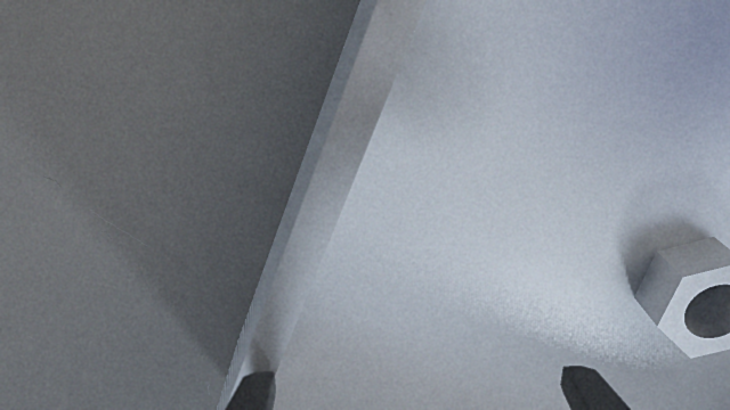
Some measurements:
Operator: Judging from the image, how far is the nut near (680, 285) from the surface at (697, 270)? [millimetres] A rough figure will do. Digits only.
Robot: 7
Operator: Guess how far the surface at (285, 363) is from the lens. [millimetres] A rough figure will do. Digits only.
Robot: 207
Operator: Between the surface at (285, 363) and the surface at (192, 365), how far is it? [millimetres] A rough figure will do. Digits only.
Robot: 35
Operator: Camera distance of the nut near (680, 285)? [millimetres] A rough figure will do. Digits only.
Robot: 175
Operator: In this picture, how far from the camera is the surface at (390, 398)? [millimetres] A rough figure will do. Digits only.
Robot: 214
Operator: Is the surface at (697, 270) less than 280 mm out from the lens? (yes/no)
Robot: Yes
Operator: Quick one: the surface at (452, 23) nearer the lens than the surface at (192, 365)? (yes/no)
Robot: Yes
